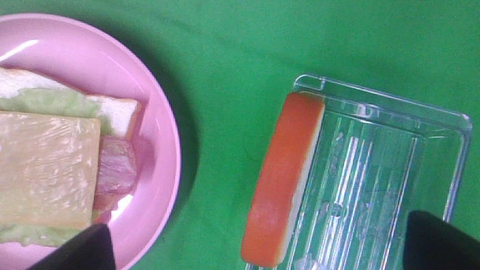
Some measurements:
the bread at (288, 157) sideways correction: right 2cm
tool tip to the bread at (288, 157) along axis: 7cm
